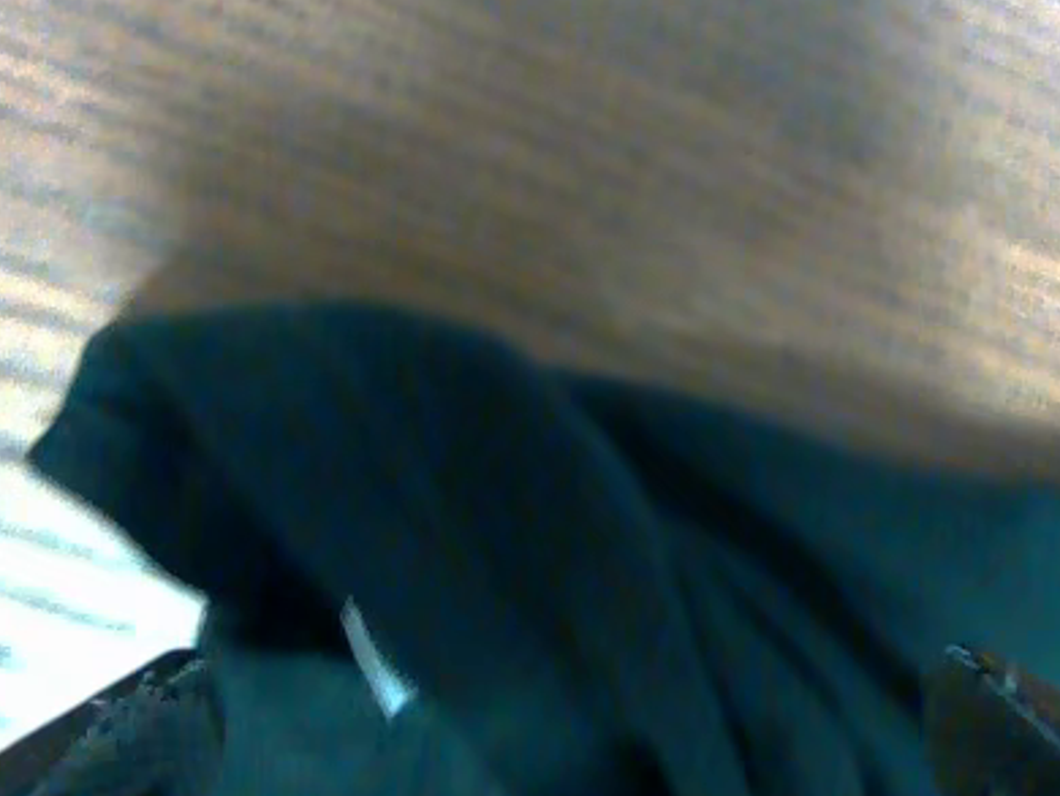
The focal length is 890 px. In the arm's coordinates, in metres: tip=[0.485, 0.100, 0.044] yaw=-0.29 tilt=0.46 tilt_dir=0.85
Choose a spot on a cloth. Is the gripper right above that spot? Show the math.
Cloth: pixel (664, 588)
Spot straight below the gripper: (517, 591)
Offset right in the image ≈ 0.023 m
Offset up in the image ≈ -0.001 m
Image right, in the arm's axes = (cos(yaw), sin(yaw)) = (cos(-0.29), sin(-0.29)) = (0.958, -0.286)
Image up, in the arm's axes = (-sin(yaw), cos(yaw)) = (0.286, 0.958)
Move = offset right · image right + offset up · image up = 0.023 · (0.958, -0.286) + (-0.001) · (0.286, 0.958) = (0.022, -0.008) m
Target = tip + move = (0.485, 0.100) + (0.022, -0.008) = (0.507, 0.092) m
Length of the move = √(0.022² + (-0.008)²) = 0.023 m
Lined up (within 0.02 m)? 0.023 ≥ 0.02, so no
